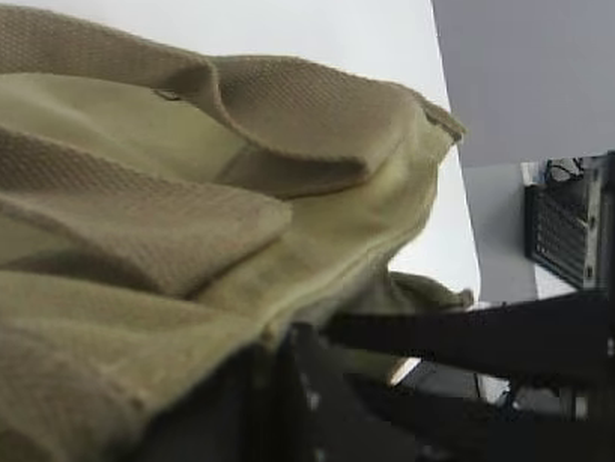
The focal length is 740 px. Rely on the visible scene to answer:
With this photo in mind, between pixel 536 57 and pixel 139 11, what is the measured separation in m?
0.519

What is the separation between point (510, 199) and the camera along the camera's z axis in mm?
1002

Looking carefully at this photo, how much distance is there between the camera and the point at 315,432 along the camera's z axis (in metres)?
0.085

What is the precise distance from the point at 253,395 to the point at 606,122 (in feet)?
2.327

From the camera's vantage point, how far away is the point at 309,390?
0.094 meters

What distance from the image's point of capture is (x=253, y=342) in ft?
0.351

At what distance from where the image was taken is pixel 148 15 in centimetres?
30.4

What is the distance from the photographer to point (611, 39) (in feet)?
2.244

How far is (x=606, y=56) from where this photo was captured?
2.281 ft

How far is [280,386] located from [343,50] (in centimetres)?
39.4

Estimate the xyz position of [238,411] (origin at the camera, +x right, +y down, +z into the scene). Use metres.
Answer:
(-0.008, 0.021, 0.089)

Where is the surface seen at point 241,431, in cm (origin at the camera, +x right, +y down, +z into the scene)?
(-0.8, 2.3, 8.7)

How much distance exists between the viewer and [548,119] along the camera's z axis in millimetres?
757

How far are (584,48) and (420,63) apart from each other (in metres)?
0.213

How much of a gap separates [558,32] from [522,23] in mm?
33

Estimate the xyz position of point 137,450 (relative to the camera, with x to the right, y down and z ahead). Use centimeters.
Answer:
(-1.8, 2.4, 8.0)

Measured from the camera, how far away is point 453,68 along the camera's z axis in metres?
0.771

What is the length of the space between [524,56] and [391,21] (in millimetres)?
249
